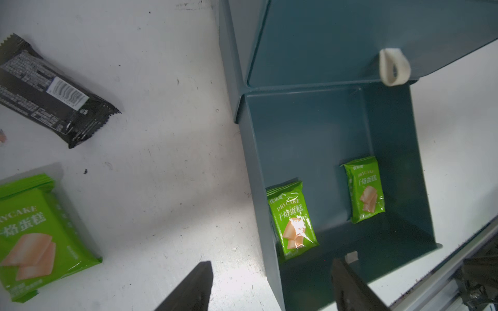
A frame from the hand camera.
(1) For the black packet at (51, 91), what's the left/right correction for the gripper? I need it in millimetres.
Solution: Left by 169 mm.
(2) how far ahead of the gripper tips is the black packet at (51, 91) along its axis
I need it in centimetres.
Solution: 9.0 cm.
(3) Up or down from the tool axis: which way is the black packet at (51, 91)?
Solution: Up.
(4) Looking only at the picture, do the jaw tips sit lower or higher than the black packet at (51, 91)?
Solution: Lower.
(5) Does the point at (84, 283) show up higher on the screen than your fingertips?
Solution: No.
